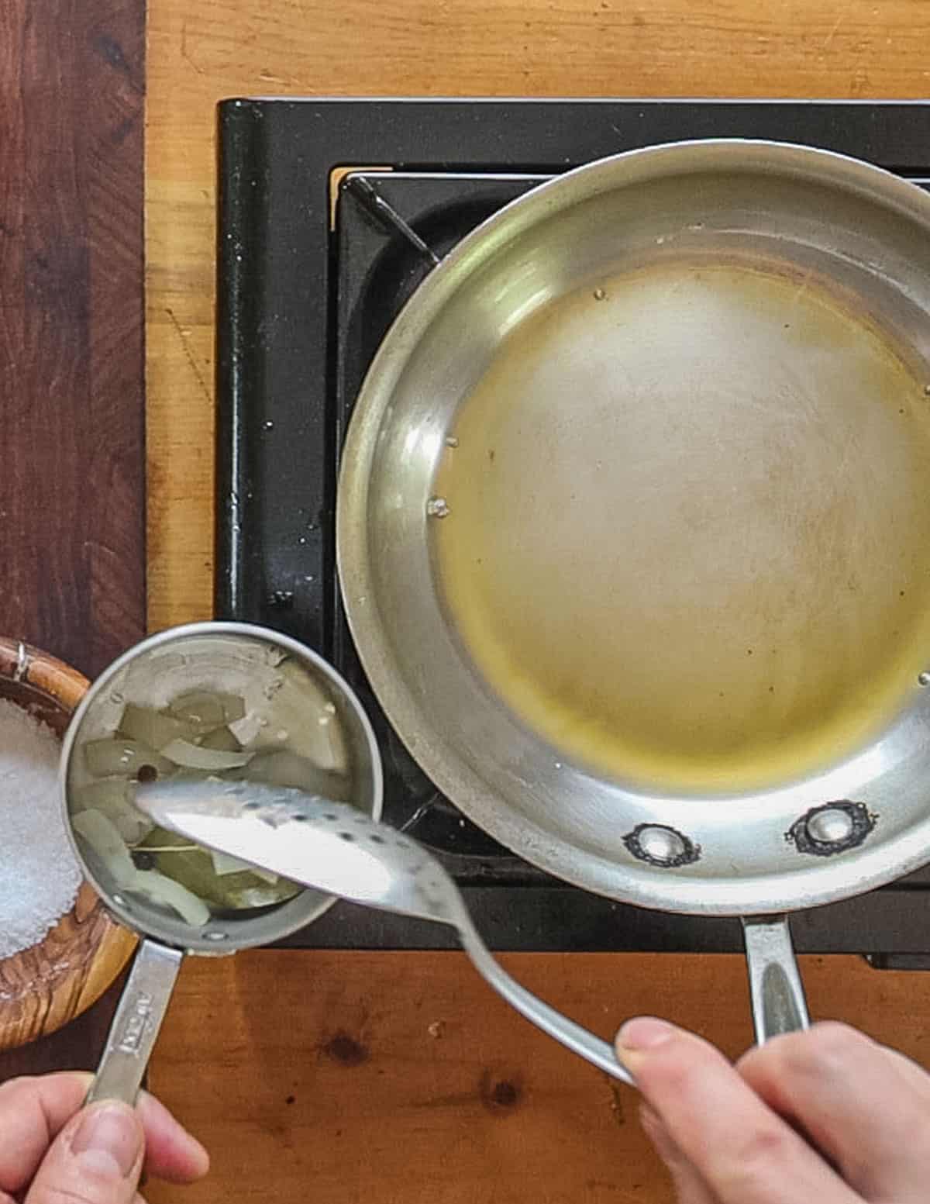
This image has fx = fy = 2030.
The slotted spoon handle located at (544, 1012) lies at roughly 59.9 centimetres from the camera.
